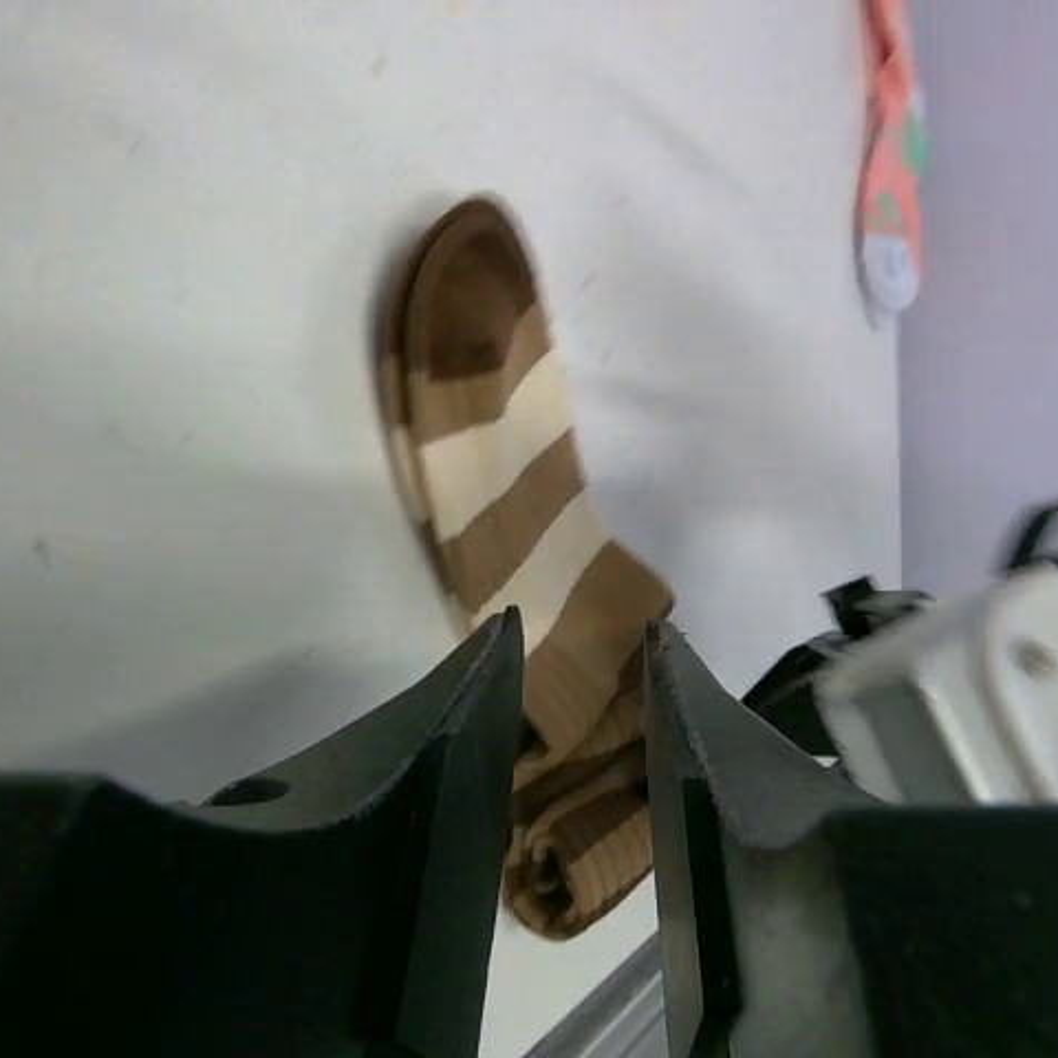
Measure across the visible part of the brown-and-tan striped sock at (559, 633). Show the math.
True span ≈ 19.5 cm
Edge pixels: (450, 212), (626, 890)
Span in pixels = √((626 − 450)² + (890 − 212)²) = 700 px
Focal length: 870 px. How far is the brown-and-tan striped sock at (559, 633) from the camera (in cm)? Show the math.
Distance = focal length × true span ÷ span in pixels = 870 × 19.5 ÷ 700 = 24.2 cm
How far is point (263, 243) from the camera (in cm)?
18.6
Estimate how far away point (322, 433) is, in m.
0.20
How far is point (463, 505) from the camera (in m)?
0.23
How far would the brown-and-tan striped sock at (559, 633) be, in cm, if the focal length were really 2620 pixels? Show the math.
Distance = focal length × true span ÷ span in pixels = 2620 × 19.5 ÷ 700 = 73.0 cm
